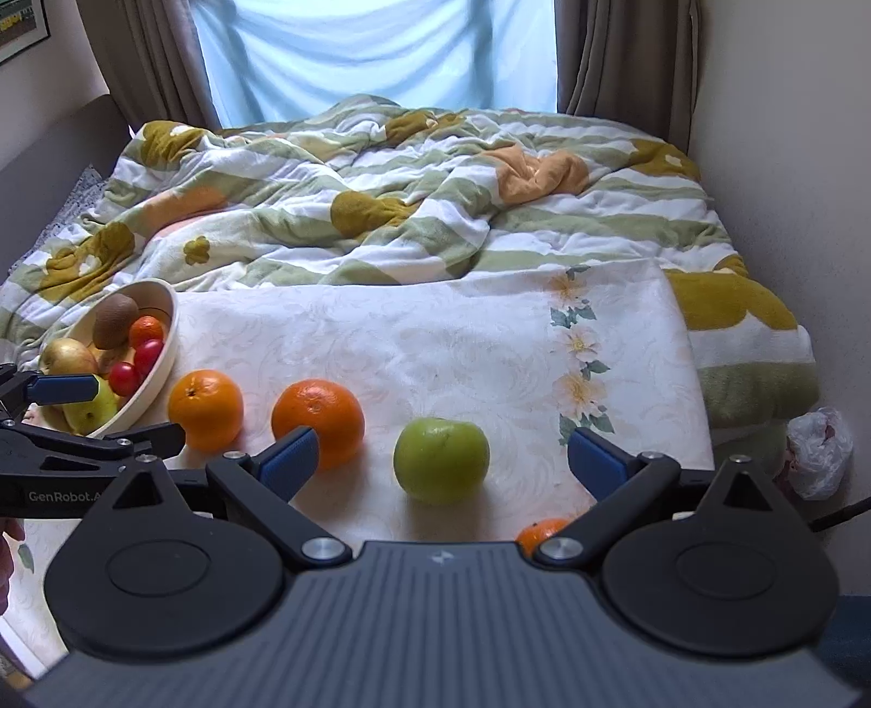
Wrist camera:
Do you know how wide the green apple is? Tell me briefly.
roughly 5.1 cm
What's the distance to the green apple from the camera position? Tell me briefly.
Around 19.6 cm.
